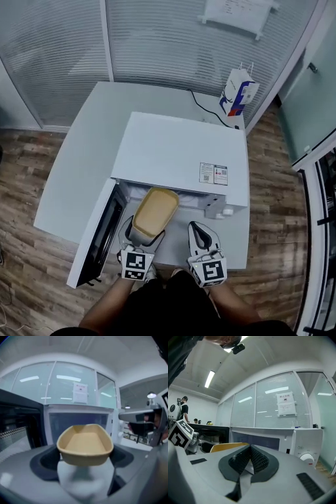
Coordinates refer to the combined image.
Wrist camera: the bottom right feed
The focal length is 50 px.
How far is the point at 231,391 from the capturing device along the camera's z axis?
2122mm

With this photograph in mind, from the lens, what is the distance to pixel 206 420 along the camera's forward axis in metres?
2.466

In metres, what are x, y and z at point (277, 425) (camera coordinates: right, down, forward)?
(0.454, 0.097, 0.844)

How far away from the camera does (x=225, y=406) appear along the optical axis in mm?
2228

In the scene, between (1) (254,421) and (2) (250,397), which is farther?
(2) (250,397)

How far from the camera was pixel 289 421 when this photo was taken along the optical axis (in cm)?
73.2

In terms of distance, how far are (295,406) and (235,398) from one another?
6.127 feet

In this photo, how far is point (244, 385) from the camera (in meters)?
1.615

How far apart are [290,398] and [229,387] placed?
299.5 cm

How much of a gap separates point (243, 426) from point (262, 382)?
52.24 inches

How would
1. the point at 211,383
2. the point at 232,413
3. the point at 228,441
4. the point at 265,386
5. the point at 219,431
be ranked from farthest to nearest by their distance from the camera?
the point at 211,383, the point at 232,413, the point at 265,386, the point at 228,441, the point at 219,431

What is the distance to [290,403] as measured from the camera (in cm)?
74.2

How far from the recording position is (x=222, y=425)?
208.2 centimetres

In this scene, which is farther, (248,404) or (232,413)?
(232,413)

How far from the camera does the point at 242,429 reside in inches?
9.48

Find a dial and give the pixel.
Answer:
(306, 457)

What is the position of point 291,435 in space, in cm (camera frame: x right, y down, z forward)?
(11.8, 4.7, 12.2)

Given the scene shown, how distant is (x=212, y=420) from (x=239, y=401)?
2562mm
